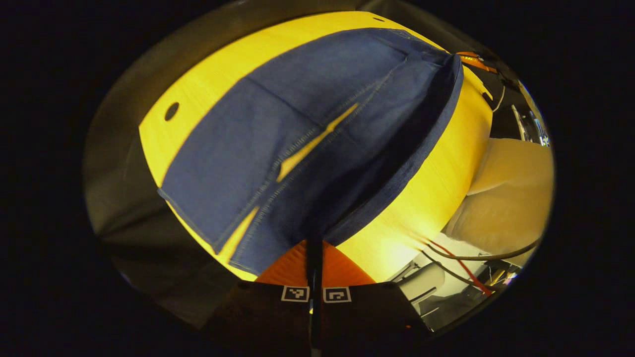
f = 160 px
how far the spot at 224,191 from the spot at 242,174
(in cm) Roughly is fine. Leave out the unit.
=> 4
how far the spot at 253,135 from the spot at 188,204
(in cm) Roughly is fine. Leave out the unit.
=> 19
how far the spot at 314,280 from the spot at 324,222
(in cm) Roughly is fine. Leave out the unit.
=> 14
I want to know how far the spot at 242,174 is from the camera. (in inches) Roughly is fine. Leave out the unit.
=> 9
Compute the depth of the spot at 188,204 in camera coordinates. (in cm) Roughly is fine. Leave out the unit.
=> 21
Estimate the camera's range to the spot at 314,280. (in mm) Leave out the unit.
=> 83
